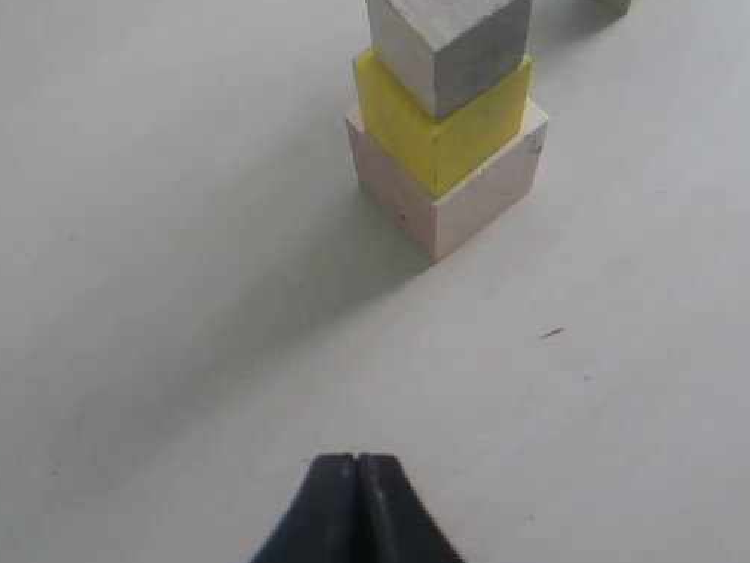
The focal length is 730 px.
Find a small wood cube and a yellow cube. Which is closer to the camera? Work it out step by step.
Small wood cube: pixel (449, 43), depth ~ 28.8 cm
Yellow cube: pixel (438, 153), depth ~ 34.3 cm
Compare the depths: 28.8 < 34.3
Closer: small wood cube
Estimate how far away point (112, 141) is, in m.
0.51
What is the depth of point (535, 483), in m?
0.41
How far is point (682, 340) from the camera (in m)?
0.42
